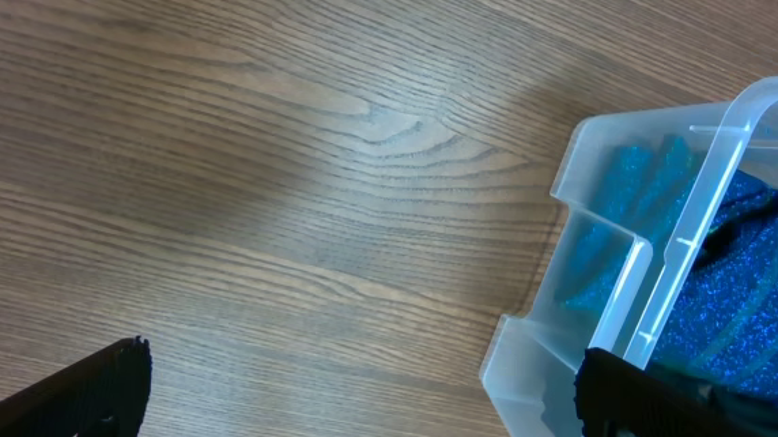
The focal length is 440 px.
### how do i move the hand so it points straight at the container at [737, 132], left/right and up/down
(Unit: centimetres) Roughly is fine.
17 cm to the right, 1 cm up.

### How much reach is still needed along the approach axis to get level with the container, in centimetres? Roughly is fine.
13 cm.

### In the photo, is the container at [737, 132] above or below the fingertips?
Above.

